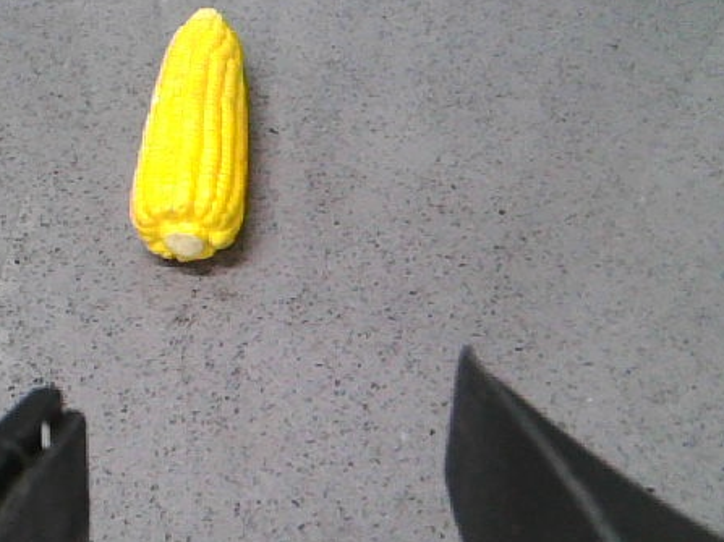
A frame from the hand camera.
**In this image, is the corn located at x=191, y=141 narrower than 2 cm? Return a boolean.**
false

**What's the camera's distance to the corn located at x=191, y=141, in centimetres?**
Maybe 36.2 cm.

